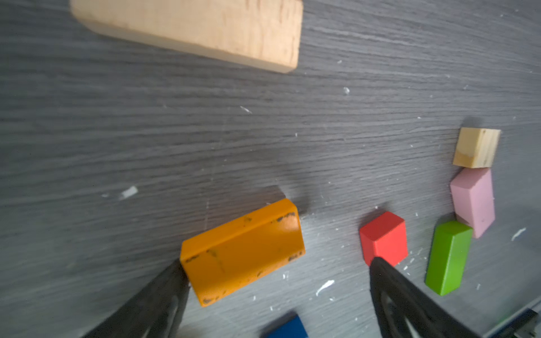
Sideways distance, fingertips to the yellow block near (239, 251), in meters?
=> Left by 0.016 m.
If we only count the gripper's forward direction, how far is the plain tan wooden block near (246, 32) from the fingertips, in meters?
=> About 0.026 m.
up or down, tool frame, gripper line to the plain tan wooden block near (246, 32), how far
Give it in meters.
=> Up by 0.097 m.
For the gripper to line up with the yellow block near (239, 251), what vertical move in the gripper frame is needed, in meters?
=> Up by 0.014 m.
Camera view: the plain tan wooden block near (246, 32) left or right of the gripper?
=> Left.
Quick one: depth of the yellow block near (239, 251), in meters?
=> About 0.087 m.
